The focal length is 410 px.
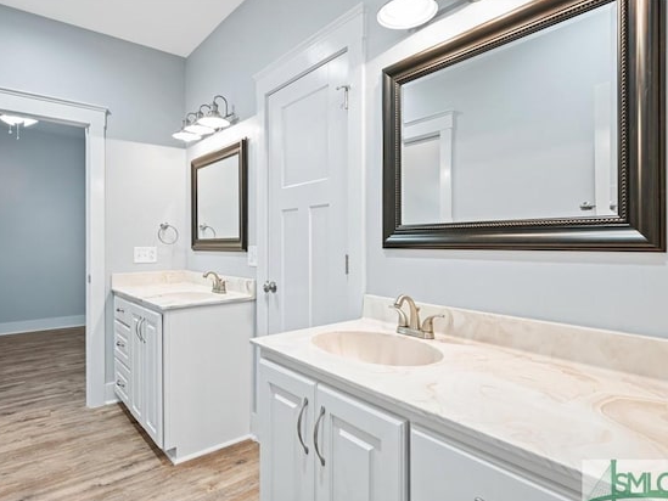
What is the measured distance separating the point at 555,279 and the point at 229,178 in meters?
2.14

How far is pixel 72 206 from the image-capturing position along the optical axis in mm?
5444

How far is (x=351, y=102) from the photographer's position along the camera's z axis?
1.81 metres

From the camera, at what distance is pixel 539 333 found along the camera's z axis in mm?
1198

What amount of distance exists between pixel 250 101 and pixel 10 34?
1669 mm

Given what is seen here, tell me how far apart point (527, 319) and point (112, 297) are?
2833mm

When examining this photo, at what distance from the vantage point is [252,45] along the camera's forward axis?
2534 mm

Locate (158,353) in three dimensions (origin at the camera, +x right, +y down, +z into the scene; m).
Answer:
(-0.95, 0.55, 2.14)

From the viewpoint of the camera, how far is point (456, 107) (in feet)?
4.78

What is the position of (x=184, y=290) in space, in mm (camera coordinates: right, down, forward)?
(-1081, 285, 2877)

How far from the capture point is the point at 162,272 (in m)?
3.20

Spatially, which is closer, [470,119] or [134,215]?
[470,119]

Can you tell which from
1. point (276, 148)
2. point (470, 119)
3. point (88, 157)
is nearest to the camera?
point (470, 119)

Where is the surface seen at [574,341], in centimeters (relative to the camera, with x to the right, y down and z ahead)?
(65, 25, 113)

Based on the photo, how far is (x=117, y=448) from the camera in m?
2.27

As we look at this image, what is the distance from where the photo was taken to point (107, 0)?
2561 millimetres

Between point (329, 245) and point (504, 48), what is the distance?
1056mm

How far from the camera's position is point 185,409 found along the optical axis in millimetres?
2174

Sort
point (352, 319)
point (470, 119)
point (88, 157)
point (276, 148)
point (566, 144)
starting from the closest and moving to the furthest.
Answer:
point (566, 144) < point (470, 119) < point (352, 319) < point (276, 148) < point (88, 157)

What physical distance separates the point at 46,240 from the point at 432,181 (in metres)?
5.64

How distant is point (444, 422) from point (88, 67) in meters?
3.36

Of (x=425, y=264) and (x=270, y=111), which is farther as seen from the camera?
(x=270, y=111)

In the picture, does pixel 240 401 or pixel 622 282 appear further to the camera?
pixel 240 401
